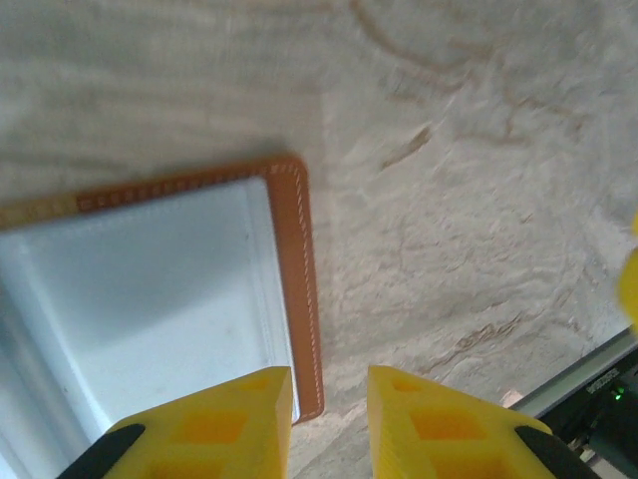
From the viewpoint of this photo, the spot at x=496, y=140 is 15.8 cm away.
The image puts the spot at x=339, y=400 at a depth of 17.1 cm.
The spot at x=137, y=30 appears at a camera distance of 8.5 cm.
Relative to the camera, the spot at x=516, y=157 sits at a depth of 16.8 cm.
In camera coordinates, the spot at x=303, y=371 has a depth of 14.0 cm.
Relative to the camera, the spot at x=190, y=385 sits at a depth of 11.5 cm.
